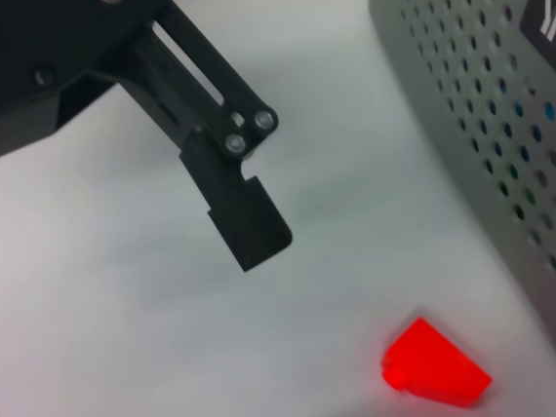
1. Determine the physical width of the red block.
roughly 2.2 centimetres
